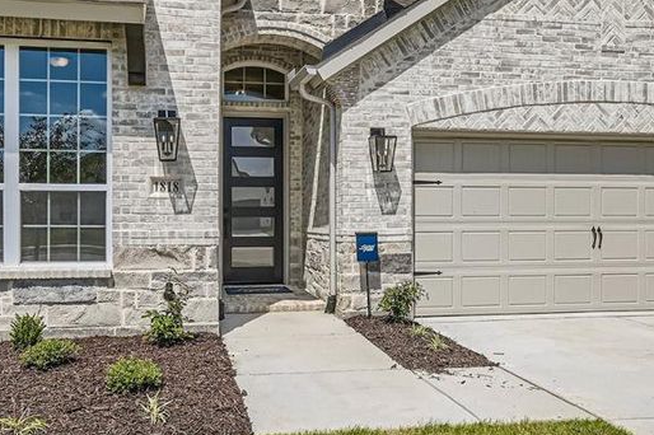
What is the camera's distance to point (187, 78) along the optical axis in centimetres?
722

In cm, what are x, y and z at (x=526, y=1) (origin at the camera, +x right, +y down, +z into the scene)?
(268, -292, 902)

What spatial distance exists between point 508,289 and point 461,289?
2.24 ft

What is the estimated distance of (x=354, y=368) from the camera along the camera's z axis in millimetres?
6211

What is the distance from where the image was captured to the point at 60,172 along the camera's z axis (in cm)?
696

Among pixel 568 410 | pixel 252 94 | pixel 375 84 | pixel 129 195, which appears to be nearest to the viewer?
pixel 568 410

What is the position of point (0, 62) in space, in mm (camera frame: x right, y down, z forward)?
(-3587, -1699, 6792)

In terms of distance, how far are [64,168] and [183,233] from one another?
4.98ft

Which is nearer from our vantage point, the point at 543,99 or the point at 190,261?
the point at 190,261

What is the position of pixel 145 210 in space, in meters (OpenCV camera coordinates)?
(-2.05, -0.08, 7.09)

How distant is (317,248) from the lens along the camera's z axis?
945 centimetres

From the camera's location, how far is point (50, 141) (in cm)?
694

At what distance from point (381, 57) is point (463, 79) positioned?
1.17 metres

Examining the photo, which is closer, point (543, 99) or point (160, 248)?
point (160, 248)

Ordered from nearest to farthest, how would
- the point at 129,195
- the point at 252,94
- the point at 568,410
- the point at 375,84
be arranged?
1. the point at 568,410
2. the point at 129,195
3. the point at 375,84
4. the point at 252,94

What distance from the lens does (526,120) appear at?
8983 mm

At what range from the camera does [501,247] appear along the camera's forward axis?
9068 mm

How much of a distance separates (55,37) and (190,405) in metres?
4.40

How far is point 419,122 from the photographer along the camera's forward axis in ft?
28.5

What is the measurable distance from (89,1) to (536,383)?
18.7 feet

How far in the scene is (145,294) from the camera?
7100 mm

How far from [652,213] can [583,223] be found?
1055mm
